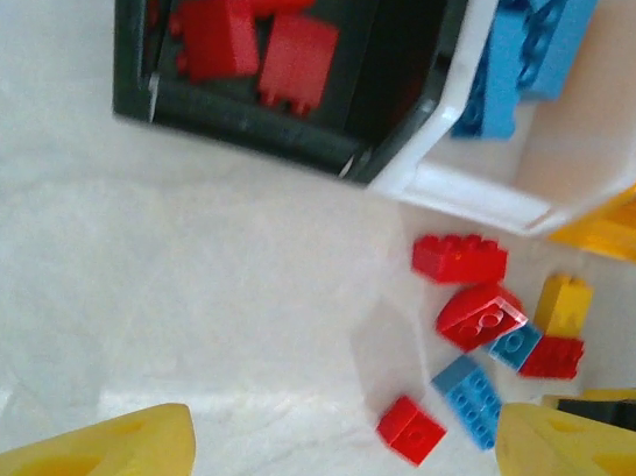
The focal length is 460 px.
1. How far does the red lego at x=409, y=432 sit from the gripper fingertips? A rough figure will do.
The Euclidean distance from the gripper fingertips to the red lego at x=409, y=432 is 22 cm.
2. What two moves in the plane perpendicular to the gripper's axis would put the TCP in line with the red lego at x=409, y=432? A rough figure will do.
To center the red lego at x=409, y=432 on the tool axis, the gripper moves 4 cm right and 16 cm down.
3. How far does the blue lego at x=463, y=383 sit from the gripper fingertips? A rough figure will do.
The Euclidean distance from the gripper fingertips to the blue lego at x=463, y=383 is 23 cm.
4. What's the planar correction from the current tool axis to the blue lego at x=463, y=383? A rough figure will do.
The alignment correction needed for the blue lego at x=463, y=383 in the gripper's own frame is 8 cm right and 14 cm down.
